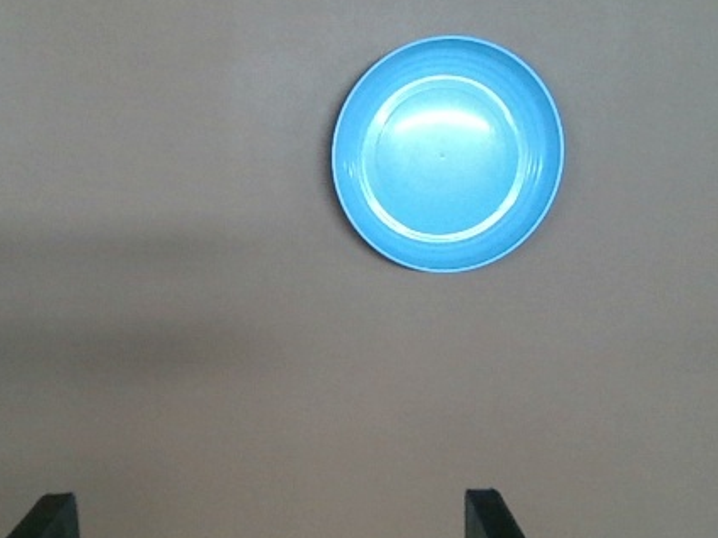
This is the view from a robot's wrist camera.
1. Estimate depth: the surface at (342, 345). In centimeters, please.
59.6
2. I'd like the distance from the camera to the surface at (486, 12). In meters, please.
0.556
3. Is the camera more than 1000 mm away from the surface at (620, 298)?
Nope.
